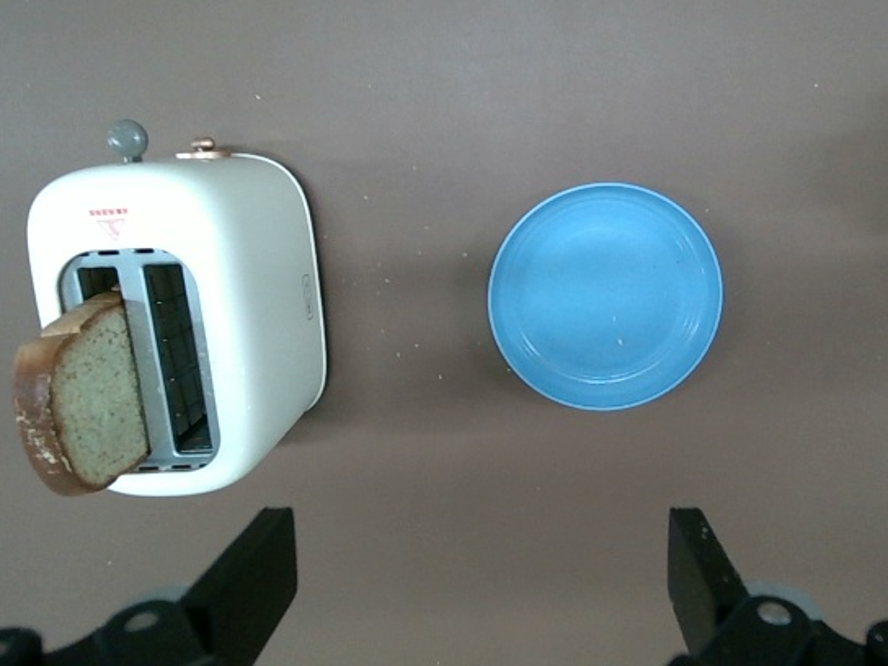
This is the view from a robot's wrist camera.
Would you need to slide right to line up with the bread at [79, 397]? no
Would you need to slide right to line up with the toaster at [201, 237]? no
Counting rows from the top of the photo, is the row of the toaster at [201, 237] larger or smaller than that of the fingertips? smaller
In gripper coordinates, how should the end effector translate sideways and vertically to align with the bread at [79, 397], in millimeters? left 245 mm, down 22 mm
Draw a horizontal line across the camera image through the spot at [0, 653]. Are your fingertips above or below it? above
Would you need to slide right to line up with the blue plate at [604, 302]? yes
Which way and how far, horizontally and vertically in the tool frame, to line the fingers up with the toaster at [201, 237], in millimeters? left 190 mm, up 69 mm
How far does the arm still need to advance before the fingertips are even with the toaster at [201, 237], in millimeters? ~232 mm
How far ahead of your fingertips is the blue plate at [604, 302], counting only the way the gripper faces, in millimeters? ~392 mm
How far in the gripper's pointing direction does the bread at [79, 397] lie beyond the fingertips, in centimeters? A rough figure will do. ~19 cm
